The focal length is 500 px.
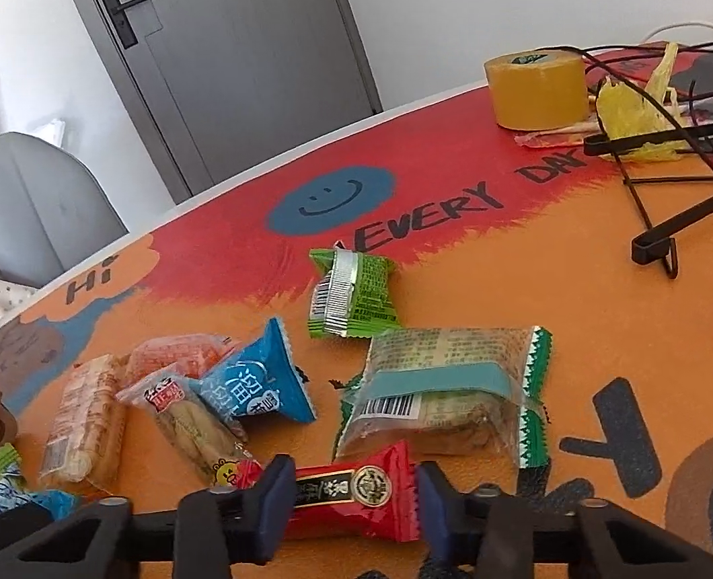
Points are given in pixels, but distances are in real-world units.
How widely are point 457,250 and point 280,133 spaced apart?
1725 mm

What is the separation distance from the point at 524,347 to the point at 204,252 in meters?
0.25

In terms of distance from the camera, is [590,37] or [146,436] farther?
[590,37]

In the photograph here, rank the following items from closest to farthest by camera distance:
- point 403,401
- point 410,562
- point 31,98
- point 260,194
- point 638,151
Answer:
point 410,562, point 403,401, point 638,151, point 260,194, point 31,98

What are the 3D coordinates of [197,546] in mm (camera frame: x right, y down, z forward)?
(-25, 40, 69)

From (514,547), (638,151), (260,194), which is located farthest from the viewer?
(260,194)

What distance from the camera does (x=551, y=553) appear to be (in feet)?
0.27

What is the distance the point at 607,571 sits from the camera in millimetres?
60

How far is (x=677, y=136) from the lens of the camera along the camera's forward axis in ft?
0.92

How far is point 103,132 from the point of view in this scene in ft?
5.24

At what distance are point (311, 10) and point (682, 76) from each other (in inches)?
61.85

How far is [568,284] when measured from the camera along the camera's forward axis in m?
0.22

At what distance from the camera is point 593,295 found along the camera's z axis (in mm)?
212

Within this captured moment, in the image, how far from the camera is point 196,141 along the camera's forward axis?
1752mm

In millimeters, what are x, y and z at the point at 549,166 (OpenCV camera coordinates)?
(128, -85, 312)

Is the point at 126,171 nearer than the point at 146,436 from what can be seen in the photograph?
No

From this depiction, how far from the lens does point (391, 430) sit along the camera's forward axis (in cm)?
16.8

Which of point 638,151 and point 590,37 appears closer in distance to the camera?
point 638,151

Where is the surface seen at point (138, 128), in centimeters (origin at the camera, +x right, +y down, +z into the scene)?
(-77.6, -60.2, 163.7)

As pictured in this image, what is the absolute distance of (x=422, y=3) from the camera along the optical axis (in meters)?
1.21

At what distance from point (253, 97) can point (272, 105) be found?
0.08 metres

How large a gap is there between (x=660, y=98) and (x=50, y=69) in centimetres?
181.5

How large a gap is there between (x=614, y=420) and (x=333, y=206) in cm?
24.1
